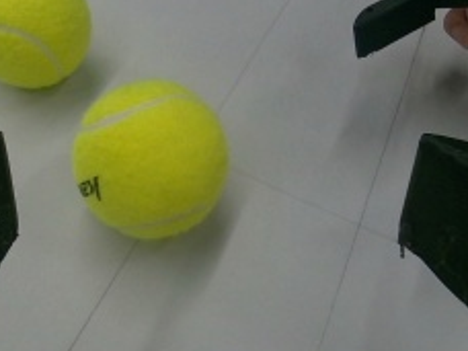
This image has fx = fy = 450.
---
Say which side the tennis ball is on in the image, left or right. left
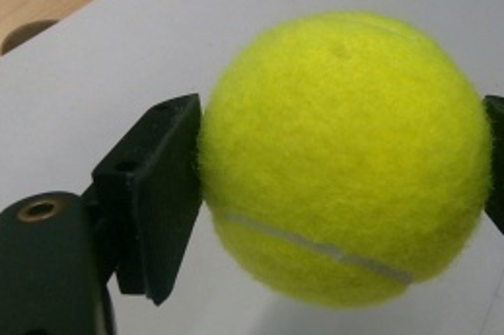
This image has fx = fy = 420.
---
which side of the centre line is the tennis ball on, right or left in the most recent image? right
